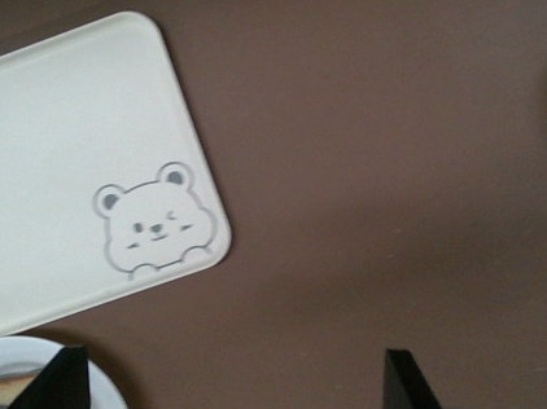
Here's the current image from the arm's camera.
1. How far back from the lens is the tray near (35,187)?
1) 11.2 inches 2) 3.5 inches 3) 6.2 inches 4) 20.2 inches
4)
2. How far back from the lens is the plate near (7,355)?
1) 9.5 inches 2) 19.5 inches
2)
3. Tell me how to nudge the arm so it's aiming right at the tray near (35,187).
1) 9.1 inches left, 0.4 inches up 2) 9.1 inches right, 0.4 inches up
1)
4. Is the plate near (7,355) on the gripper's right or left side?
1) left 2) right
1)
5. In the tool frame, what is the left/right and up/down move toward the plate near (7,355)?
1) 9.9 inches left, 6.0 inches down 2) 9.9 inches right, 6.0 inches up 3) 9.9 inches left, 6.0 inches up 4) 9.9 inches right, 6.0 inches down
1)
